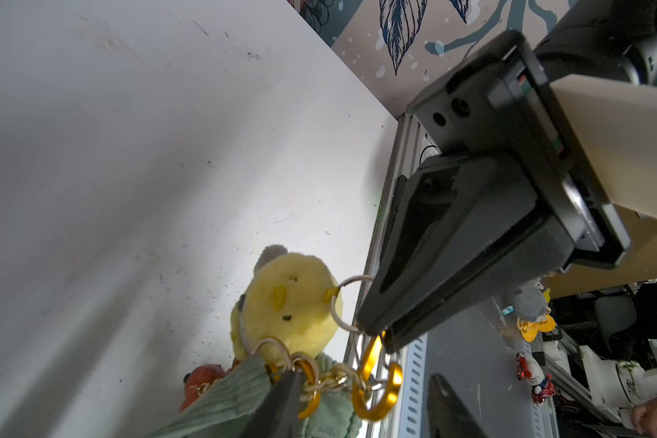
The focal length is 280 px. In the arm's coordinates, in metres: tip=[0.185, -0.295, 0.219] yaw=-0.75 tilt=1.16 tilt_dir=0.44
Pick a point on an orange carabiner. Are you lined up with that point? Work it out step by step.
Orange carabiner: at (380, 410)
Going straight down, the gripper lands at: (203, 399)
Offset right in the image ~ 0.010 m
Offset up in the image ~ -0.007 m
Image right, in the arm's axes = (cos(yaw), sin(yaw)) = (cos(-0.75), sin(-0.75)) = (0.732, -0.682)
Image up, in the arm's axes = (-sin(yaw), cos(yaw)) = (0.682, 0.732)
Move = offset right * image right + offset up * image up = 0.010 * (0.732, -0.682) + (-0.007) * (0.682, 0.732) = (0.003, -0.012) m
Goal = tip + move = (0.185, -0.295) + (0.003, -0.012) = (0.188, -0.307) m
Distance to move = sqrt(0.003**2 + (-0.012)**2) = 0.012 m
Lined up (within 0.02 m)? 0.012 < 0.02, so yes
